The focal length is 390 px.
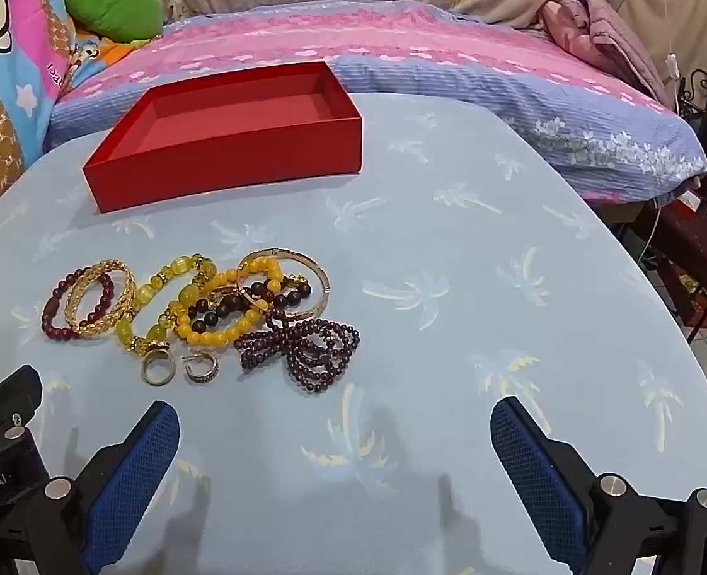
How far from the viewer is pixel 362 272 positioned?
0.791ft

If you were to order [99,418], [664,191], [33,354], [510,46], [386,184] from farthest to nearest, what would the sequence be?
[510,46], [664,191], [386,184], [33,354], [99,418]

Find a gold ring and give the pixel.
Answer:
(157, 375)

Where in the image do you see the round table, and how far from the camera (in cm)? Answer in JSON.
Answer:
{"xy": [491, 252], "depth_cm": 25.6}

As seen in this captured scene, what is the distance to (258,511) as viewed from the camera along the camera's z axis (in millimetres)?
141

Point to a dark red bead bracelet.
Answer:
(58, 315)

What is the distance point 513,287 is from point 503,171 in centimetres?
15.8

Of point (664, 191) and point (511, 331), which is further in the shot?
point (664, 191)

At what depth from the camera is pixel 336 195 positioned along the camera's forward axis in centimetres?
30.2

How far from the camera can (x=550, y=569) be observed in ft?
0.39

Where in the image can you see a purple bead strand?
(315,356)

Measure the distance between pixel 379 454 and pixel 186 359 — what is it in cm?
11.2

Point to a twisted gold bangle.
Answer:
(102, 329)

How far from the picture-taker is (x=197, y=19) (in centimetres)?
95.7

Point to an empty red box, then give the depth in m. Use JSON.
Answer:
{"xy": [233, 170], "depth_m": 0.302}

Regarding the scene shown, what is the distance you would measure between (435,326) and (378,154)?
204 millimetres

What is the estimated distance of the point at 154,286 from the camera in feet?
0.76

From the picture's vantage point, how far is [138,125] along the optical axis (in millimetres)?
383

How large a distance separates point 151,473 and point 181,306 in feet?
0.43

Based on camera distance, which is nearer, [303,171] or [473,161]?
[303,171]

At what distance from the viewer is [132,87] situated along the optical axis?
483 millimetres

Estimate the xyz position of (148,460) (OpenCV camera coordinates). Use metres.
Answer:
(-0.054, 0.046, 0.086)

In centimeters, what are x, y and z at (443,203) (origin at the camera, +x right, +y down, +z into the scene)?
(7.1, -6.6, 29.7)
